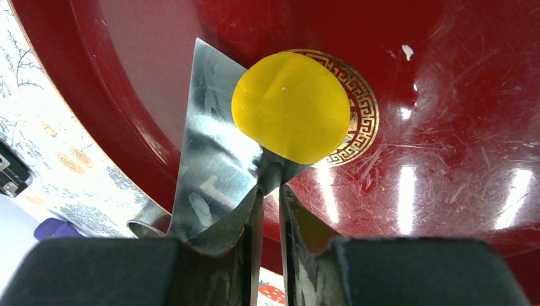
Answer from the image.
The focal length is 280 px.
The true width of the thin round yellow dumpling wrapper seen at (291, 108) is 0.050 m.
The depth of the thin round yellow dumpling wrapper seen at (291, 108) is 0.114 m.
